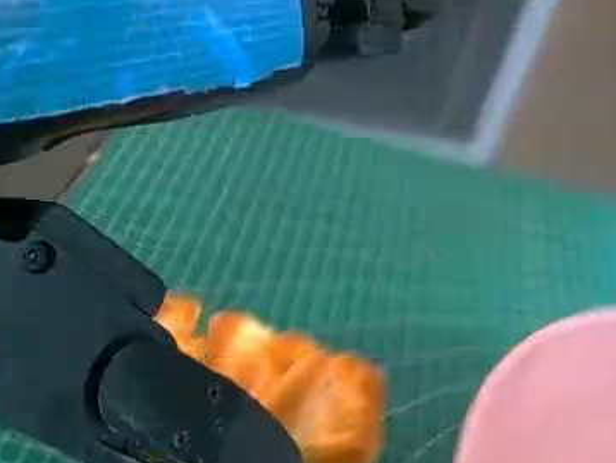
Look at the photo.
- distance the surface at (448,382) and the croissant @ (289,398)
(Unit: inches)
- Just about 4.0 inches.
- Checking: how far is the croissant @ (289,398) from my camera right now? (Unit: inches)
- The croissant @ (289,398) sits about 9.6 inches away.
- What's the camera depth reading for the surface at (403,425)? (Unit: inches)
- About 11.6 inches from the camera.
